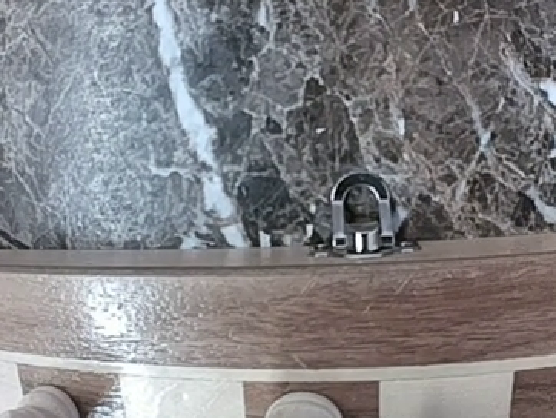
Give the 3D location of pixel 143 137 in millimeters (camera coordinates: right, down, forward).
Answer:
(-36, -19, 137)

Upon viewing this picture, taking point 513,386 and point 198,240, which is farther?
point 198,240

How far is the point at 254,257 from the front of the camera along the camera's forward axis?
12.4 cm

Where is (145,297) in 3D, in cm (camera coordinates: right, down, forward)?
(-3.0, 2.0, 11.6)

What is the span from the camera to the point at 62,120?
5.48 inches

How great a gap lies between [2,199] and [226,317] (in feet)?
0.273

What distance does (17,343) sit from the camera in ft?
0.402

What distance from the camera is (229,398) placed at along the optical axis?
0.116 m

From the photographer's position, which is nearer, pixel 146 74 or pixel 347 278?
pixel 347 278

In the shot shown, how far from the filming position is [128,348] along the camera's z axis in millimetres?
118

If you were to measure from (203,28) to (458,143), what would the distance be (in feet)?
0.235

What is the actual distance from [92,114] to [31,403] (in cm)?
7.8

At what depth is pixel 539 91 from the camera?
121mm

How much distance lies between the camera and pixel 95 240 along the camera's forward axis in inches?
5.60

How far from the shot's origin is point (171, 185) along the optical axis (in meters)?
0.137

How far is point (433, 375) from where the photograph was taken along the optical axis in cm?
10.9

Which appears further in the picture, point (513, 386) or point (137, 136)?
point (137, 136)

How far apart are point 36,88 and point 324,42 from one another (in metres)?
0.083

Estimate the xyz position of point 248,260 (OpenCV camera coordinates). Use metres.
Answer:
(-0.007, 0.012, 0.122)

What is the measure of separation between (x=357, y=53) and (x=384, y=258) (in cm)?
5.2

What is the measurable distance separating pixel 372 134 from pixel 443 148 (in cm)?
1.8
